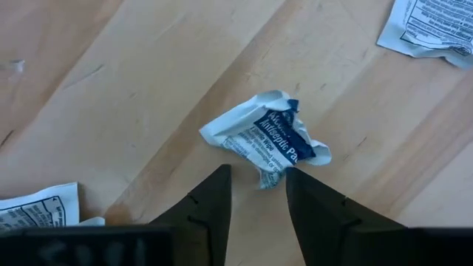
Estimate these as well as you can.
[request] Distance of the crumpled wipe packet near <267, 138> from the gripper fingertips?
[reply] 19 millimetres
